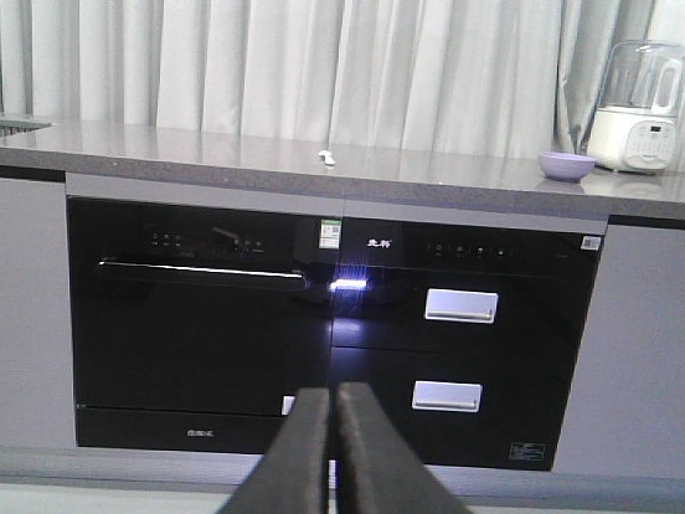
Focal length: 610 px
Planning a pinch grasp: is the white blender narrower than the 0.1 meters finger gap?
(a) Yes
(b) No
(b)
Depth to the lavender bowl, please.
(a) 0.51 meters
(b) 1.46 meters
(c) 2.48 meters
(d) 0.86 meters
(b)
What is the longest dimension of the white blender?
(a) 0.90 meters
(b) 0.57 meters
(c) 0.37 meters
(c)
